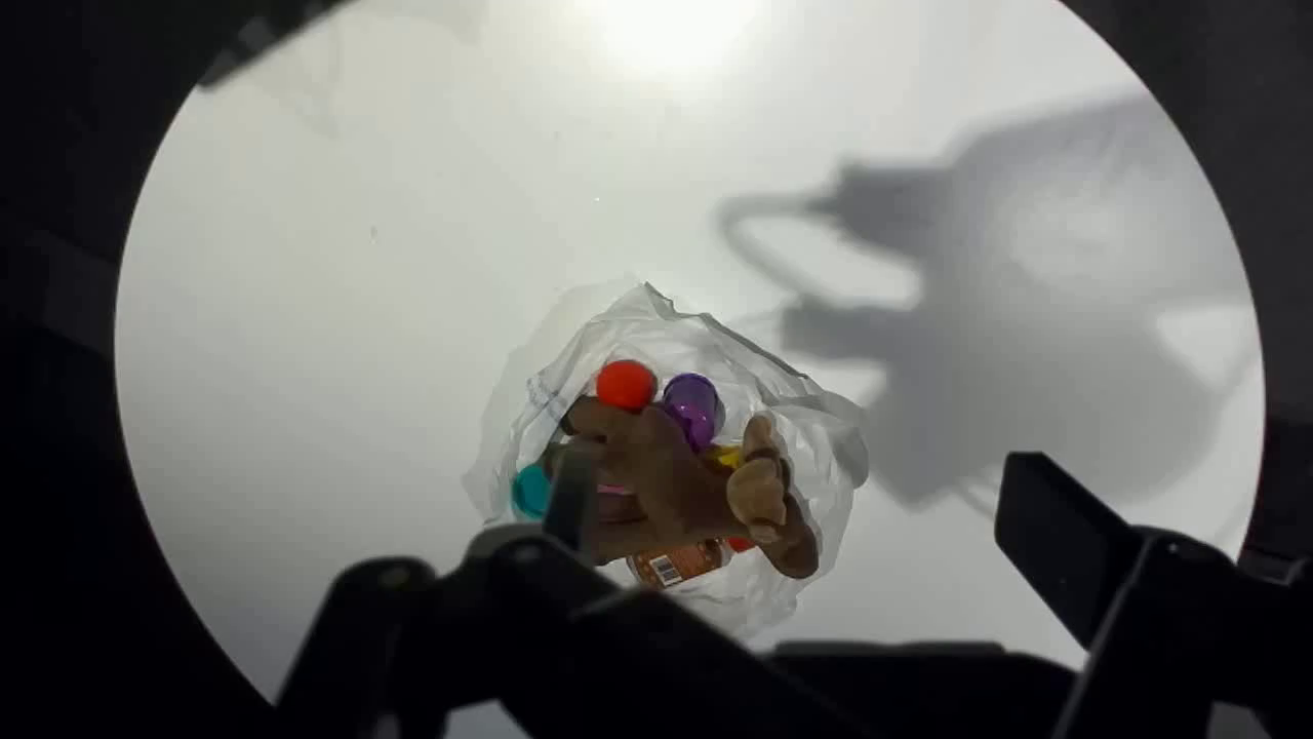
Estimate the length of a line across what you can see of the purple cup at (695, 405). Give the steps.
Real size ≈ 5.5 cm
Edge pixels: (676, 377), (714, 434)
Size in the image = √((714 − 676)² + (434 − 377)²) = 69 px
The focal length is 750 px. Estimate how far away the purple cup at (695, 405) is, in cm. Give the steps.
Distance = focal length × real size ÷ size in the image = 750 × 5.5 ÷ 69 = 59.8 cm
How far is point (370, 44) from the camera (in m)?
0.56
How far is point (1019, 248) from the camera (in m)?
0.55
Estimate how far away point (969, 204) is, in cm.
54.3
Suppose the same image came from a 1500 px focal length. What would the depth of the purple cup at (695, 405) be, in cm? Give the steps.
Distance = focal length × real size ÷ size in the image = 1500 × 5.5 ÷ 69 = 119.6 cm
